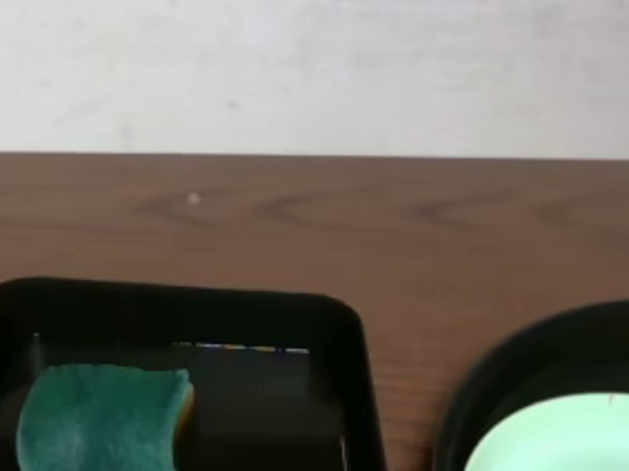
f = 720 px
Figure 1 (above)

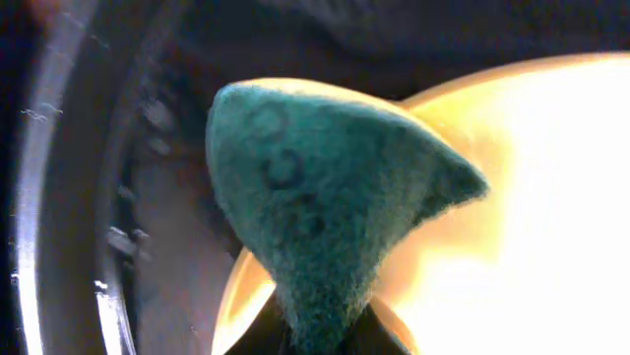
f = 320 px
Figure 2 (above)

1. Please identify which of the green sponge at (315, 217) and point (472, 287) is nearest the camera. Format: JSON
{"value": "green sponge at (315, 217)"}
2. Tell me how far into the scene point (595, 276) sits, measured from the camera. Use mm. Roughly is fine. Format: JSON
{"value_mm": 90}
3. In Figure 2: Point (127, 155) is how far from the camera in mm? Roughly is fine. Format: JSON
{"value_mm": 109}
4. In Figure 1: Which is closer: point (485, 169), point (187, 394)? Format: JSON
{"value": "point (187, 394)"}
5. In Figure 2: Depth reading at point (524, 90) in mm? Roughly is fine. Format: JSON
{"value_mm": 84}
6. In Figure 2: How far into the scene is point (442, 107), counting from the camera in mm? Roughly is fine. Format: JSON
{"value_mm": 90}
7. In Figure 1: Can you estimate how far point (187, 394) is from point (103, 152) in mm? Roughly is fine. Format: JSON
{"value_mm": 336}
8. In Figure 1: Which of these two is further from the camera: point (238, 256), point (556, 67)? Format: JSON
{"value": "point (556, 67)"}
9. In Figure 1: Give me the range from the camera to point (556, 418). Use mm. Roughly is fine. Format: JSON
{"value_mm": 336}
